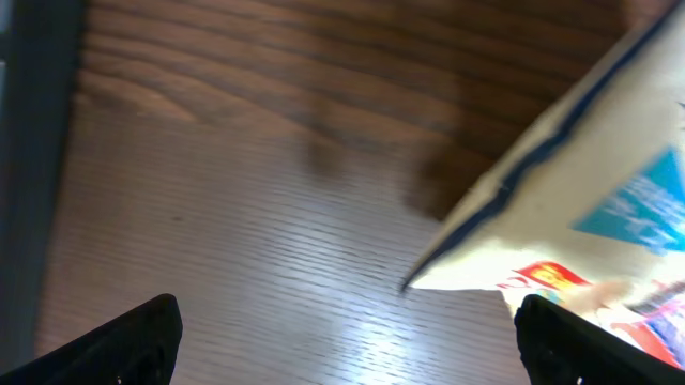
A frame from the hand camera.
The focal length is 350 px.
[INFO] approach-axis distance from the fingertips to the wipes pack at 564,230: 1.9 centimetres
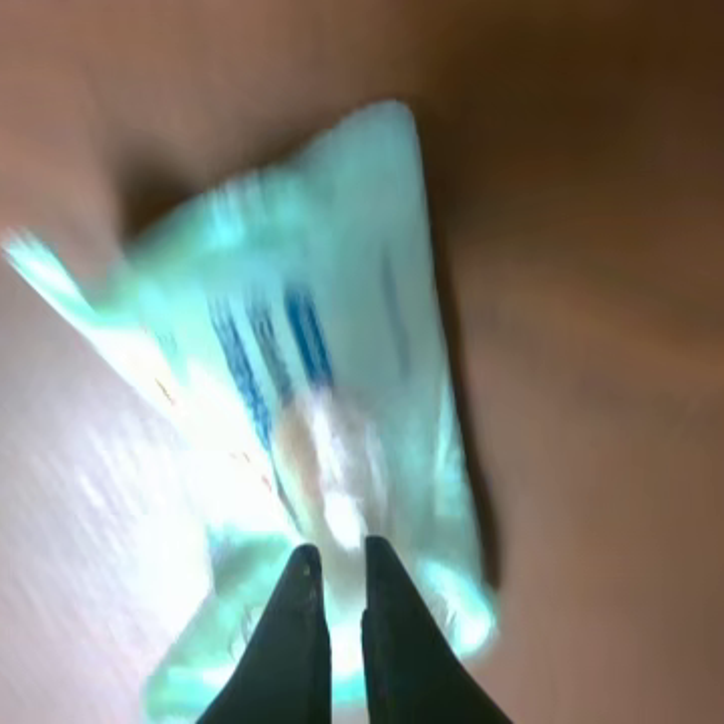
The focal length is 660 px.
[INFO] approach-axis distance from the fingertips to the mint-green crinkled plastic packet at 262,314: 5.5 centimetres
